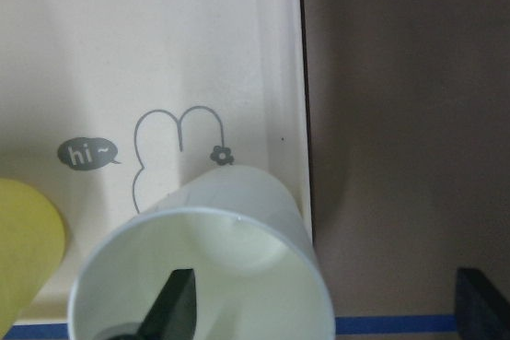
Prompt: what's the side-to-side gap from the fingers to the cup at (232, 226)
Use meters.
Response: Should be 0.044 m left.

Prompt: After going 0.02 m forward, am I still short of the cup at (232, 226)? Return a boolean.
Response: True

